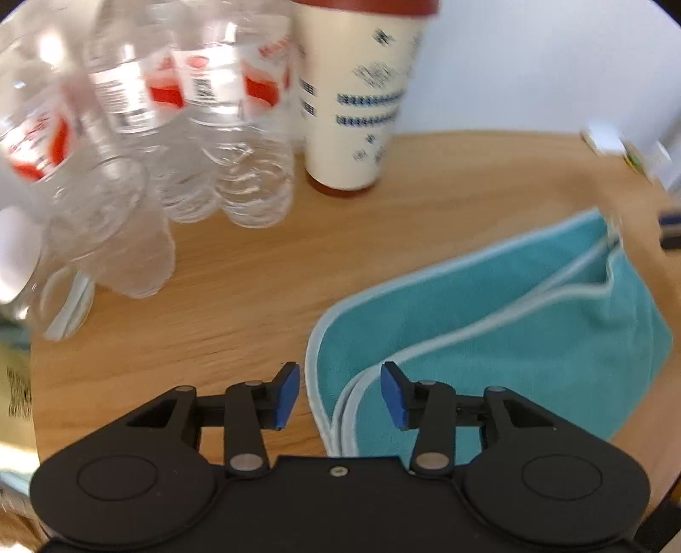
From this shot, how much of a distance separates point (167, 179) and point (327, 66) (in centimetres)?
13.9

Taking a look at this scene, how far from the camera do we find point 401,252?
0.24 metres

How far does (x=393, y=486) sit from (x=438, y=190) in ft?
0.89

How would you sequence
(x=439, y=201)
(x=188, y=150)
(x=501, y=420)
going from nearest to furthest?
1. (x=501, y=420)
2. (x=188, y=150)
3. (x=439, y=201)

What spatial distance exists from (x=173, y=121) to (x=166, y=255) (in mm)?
100

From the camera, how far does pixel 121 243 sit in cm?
16.3

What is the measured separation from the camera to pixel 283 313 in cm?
21.8

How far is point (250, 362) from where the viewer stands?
0.661 ft

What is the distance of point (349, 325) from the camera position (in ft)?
0.70

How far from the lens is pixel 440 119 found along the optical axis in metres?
0.31

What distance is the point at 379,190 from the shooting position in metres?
0.27

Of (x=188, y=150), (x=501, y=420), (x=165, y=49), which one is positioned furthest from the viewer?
(x=188, y=150)

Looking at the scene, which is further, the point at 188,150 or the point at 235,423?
the point at 188,150

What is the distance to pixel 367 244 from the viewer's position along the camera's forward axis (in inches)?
9.67

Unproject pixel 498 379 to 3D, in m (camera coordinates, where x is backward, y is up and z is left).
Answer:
(-0.201, -0.064, -0.111)

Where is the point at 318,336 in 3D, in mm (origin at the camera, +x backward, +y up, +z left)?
(-207, -31, 15)

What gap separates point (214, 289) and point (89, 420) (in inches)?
5.85

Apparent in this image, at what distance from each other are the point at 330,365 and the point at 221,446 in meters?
0.09

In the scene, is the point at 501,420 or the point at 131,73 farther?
the point at 131,73

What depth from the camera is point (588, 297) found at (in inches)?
9.27

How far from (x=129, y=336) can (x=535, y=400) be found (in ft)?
1.00

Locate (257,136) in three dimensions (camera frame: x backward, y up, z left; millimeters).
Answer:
(-188, 100, 55)

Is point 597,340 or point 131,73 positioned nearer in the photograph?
point 131,73
